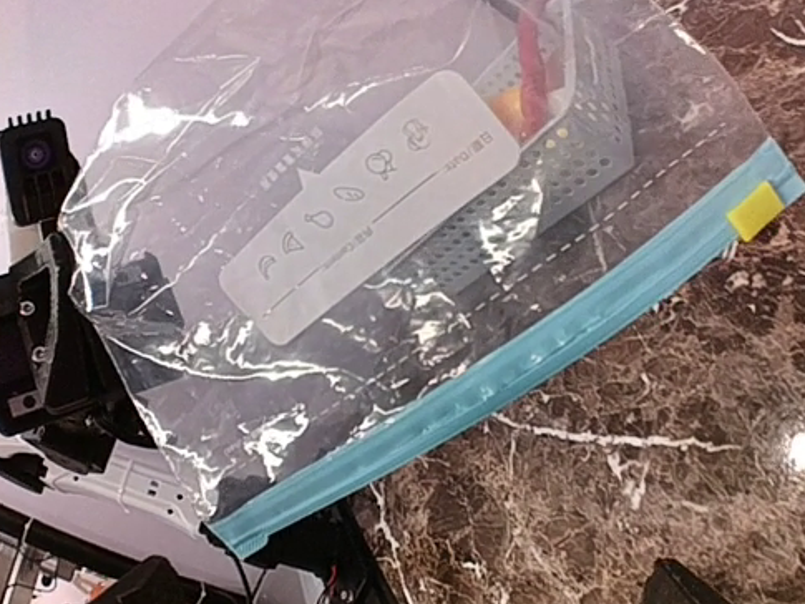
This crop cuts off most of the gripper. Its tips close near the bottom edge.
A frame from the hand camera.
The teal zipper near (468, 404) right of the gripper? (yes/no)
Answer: yes
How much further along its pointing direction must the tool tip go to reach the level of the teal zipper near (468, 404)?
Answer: about 51 mm
